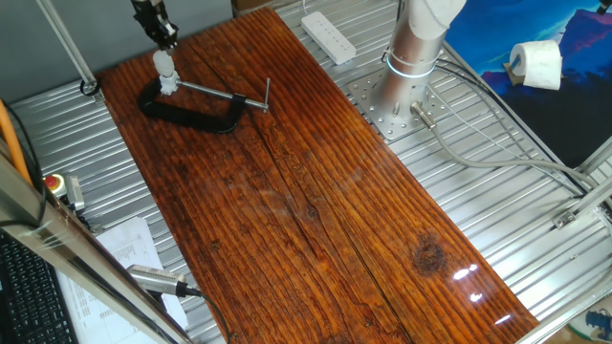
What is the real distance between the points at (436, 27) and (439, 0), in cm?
7.5
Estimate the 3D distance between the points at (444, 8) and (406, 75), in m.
0.21
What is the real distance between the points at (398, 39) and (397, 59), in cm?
5.5
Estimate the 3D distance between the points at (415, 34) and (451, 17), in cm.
8.4
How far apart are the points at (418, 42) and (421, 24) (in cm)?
5.6
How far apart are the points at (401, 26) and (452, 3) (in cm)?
13.6
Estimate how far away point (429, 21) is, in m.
0.95
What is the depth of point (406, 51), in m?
1.04
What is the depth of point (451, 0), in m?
0.90
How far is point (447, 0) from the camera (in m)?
0.90
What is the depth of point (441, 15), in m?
0.94
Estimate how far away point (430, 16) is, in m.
0.94
